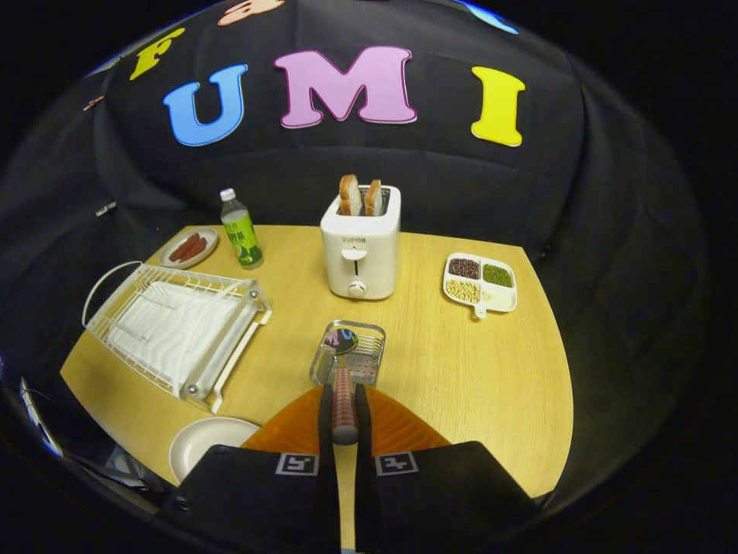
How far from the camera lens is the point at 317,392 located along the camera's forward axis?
0.403ft

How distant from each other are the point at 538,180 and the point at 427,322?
621 mm

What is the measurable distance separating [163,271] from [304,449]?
1.897 feet

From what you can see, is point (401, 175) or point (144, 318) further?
point (401, 175)

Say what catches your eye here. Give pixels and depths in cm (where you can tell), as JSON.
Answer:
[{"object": "spoon", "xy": [343, 385]}, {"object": "bottle", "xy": [241, 229], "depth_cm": 46.7}, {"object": "dish rack", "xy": [176, 326], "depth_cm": 37.5}, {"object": "table", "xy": [463, 370], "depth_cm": 33.0}, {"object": "white toaster", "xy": [360, 250], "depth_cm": 37.5}, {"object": "divided tray", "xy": [480, 283], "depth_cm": 44.7}]

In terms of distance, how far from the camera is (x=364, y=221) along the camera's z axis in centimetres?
37.6

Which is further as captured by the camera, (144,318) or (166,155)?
(166,155)

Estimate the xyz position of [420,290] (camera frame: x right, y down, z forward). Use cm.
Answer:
(9.6, 2.8, 46.7)

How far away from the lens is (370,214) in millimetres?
395

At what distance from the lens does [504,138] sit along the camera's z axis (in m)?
0.504

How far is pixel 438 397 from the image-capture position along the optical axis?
297mm

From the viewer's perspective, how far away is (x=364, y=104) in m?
0.477

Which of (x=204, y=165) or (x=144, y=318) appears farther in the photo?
(x=204, y=165)

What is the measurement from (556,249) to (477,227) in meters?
0.351

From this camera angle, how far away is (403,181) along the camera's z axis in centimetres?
64.1

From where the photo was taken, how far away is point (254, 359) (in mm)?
352

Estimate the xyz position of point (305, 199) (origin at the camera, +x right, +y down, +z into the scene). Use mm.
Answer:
(-184, -266, 702)

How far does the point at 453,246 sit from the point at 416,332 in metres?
0.294
